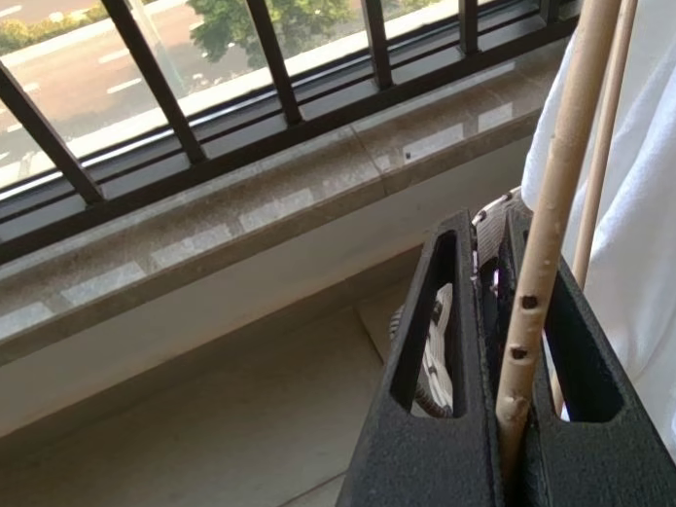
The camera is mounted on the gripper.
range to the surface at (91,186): 820mm
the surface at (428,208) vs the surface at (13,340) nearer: the surface at (13,340)
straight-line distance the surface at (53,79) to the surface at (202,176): 196mm
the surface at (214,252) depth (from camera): 847mm
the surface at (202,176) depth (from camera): 856mm
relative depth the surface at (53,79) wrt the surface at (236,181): -142mm
